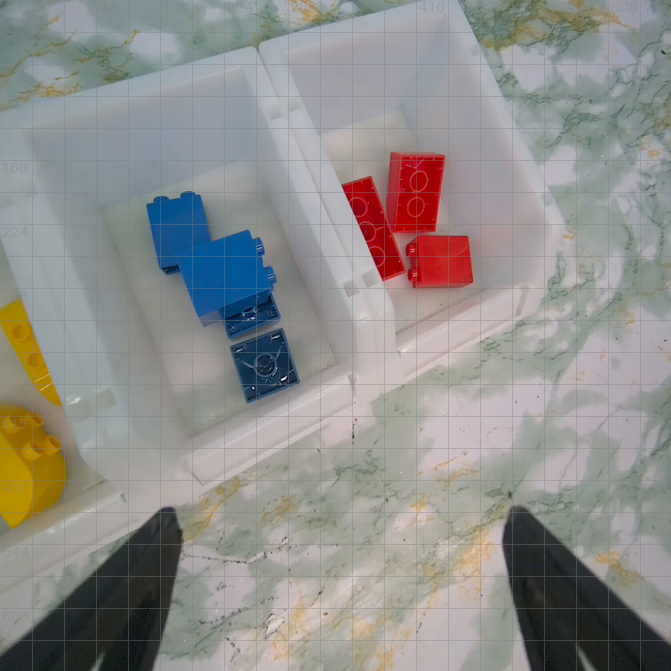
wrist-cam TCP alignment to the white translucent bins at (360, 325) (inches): 0.5 right, 0.2 up
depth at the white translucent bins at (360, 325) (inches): 6.9
